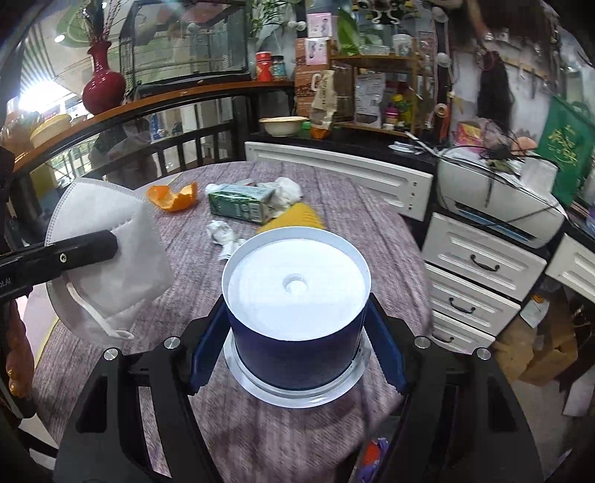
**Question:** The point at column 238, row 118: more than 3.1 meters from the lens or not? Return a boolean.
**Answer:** False

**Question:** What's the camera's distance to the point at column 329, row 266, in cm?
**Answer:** 9.5 centimeters.

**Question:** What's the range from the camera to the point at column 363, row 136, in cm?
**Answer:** 78.2 centimeters.

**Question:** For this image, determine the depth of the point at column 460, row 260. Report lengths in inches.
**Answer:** 22.7 inches.

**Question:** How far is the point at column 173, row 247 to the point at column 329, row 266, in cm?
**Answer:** 30.8 centimeters.

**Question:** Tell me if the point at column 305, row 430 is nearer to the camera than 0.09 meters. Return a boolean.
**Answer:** False

